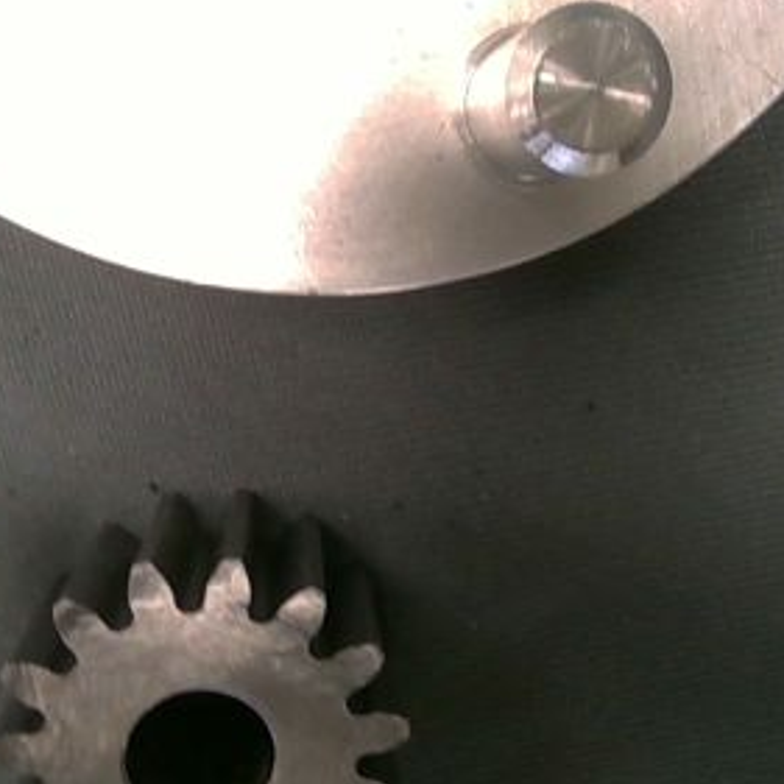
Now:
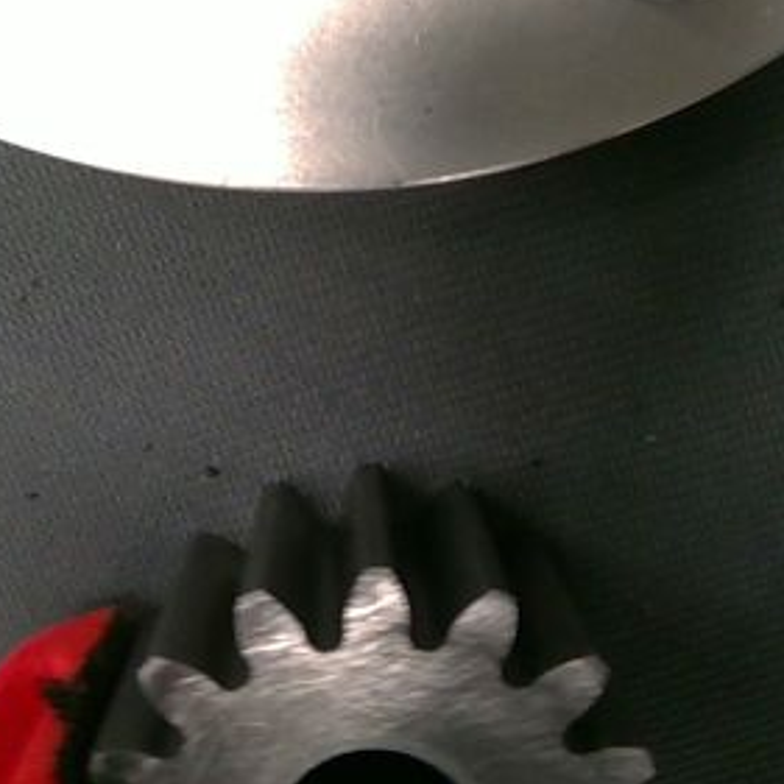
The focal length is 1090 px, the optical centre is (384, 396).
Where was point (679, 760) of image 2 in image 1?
[485, 746]
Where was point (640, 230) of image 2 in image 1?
[488, 342]
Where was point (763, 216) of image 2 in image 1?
[579, 341]
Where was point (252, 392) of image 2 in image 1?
[189, 430]
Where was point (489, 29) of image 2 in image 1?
[389, 191]
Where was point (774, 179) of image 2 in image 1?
[589, 316]
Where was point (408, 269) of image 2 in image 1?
[315, 352]
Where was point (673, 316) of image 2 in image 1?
[508, 407]
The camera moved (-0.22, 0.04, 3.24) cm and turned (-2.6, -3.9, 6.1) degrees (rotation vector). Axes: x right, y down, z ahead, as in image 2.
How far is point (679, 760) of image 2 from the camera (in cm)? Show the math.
In image 1: (485, 746)
Lens distortion: small
Corrected for the turn = (485, 746) rotated by (2.6, 3.9, -6.1) degrees = (592, 679)
Disparity in x = 592 − 679 = -87 px
Pixels from centre = 592 − 384 = 208 px
Depth = (focal length × move right − pixels from centre × move ahead) ÷ disparity = (1090 × (-0.22) − 208 × 3.24) ÷ (-87) = (-239.8 − 673.92) ÷ (-87) = -913.72 ÷ (-87) = 10.5 cm
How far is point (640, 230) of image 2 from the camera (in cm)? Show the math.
In image 1: (488, 342)
Lens distortion: small
Corrected for the turn = (488, 342) rotated by (2.6, 3.9, -6.1) degrees = (555, 277)
Disparity in x = 555 − 640 = -85 px
Pixels from centre = 555 − 384 = 171 px
Depth = (focal length × move right − pixels from centre × move ahead) ÷ disparity = (1090 × (-0.22) − 171 × 3.24) ÷ (-85) = (-239.8 − 554.04) ÷ (-85) = -793.84 ÷ (-85) = 9.3 cm
